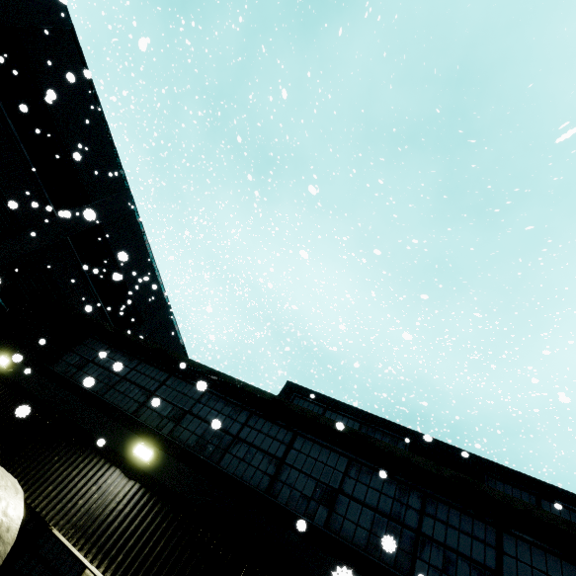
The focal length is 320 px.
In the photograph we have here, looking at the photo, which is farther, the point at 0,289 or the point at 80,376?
the point at 0,289

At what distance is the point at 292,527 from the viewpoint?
5527 mm

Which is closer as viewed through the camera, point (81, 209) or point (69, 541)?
point (69, 541)

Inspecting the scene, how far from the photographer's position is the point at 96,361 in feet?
30.5

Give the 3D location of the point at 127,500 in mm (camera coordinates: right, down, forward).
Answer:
(-3103, 4120, 5994)

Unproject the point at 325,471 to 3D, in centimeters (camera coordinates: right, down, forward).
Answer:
(75, 374, 640)

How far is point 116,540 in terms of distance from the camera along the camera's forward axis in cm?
547

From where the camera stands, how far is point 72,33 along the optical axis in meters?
13.6

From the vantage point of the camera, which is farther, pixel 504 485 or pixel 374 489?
pixel 504 485

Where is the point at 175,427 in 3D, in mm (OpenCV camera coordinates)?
(-2673, 3309, 7377)

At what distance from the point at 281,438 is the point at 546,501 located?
7.39 metres

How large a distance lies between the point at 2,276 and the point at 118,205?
625cm

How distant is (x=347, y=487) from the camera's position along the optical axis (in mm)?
6138

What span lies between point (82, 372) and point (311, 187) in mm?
8495

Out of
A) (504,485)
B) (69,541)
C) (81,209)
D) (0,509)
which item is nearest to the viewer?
(0,509)

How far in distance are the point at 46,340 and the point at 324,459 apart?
9375mm

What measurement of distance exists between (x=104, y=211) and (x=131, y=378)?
11.5m

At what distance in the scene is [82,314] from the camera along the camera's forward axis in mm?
10727

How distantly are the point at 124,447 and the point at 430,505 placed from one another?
6.33 metres

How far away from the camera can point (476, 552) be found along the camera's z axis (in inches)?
207

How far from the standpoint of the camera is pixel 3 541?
399 cm

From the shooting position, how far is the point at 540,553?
17.1 ft

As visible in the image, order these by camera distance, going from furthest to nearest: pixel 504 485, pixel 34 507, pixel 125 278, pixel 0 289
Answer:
pixel 125 278
pixel 0 289
pixel 504 485
pixel 34 507
